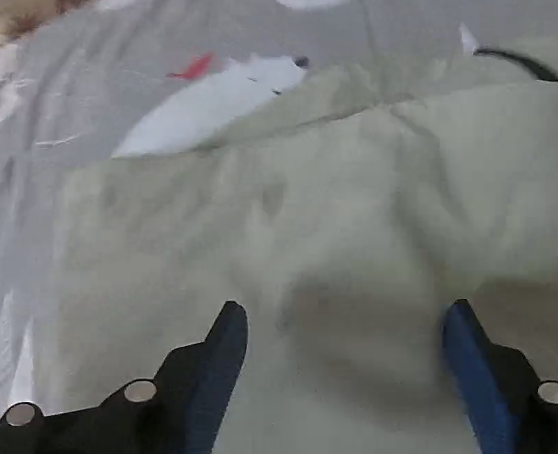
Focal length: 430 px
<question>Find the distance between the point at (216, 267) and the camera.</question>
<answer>Roughly 14.7 cm</answer>
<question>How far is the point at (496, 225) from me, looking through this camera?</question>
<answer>Roughly 11.7 cm</answer>
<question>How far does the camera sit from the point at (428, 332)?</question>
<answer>Roughly 11.7 cm</answer>
